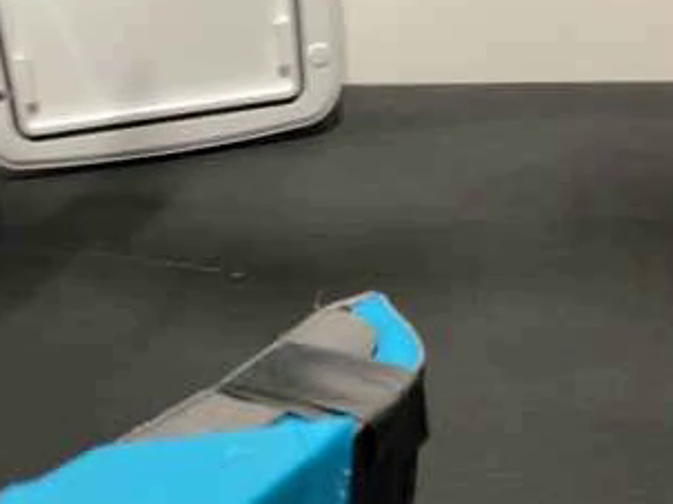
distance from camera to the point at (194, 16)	69.5 cm
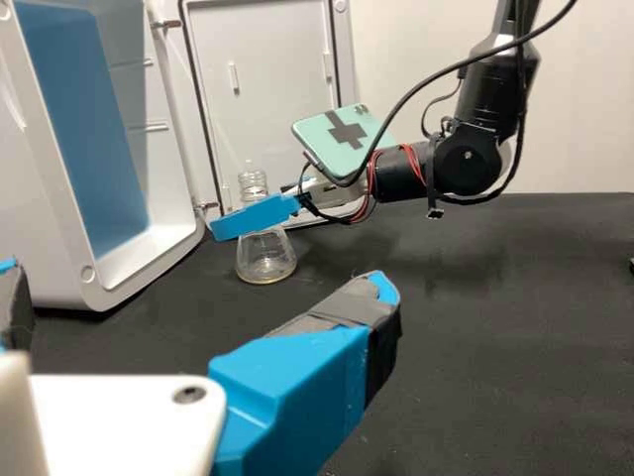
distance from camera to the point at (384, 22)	75.0 cm
